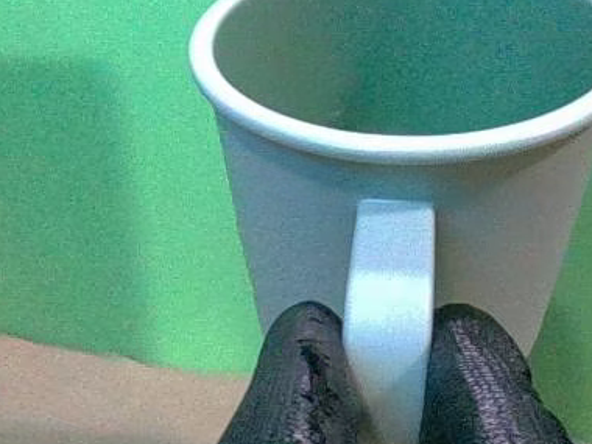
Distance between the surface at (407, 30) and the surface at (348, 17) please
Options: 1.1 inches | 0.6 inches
0.6 inches
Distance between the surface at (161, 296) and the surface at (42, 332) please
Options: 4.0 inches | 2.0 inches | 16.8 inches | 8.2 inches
4.0 inches
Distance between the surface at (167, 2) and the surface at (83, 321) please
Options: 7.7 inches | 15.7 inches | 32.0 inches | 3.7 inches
7.7 inches
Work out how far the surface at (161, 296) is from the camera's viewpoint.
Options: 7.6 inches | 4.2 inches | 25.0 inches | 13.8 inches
13.8 inches
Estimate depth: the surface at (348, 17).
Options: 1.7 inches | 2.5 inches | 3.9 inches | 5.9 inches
5.9 inches
